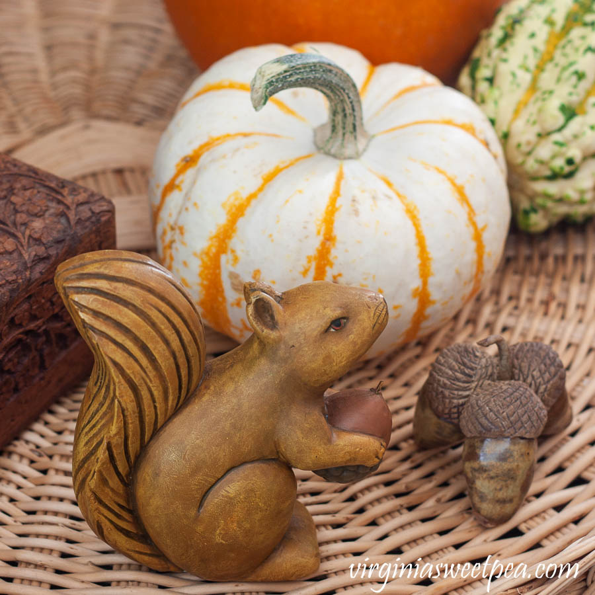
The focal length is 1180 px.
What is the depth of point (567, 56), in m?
0.52
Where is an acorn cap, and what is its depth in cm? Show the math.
Position in the image: (504, 412)
Edges: (461, 414), (546, 409)
Size in pixels = √((546 − 461)² + (414 − 409)²) = 85 px
Physical size ≈ 3.0 cm
Depth = focal length × physical size / size in pixels = 1180 × 3.0 / 85 = 41.6 cm
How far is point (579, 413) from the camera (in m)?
0.47
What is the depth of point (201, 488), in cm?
35.5
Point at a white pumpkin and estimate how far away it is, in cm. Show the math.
Position in the image: (329, 186)
Edges: (155, 164), (509, 207)
Size in pixels = √((509 − 155)² + (207 − 164)²) = 357 px
Physical size ≈ 13.9 cm
Depth = focal length × physical size / size in pixels = 1180 × 13.9 / 357 = 45.9 cm
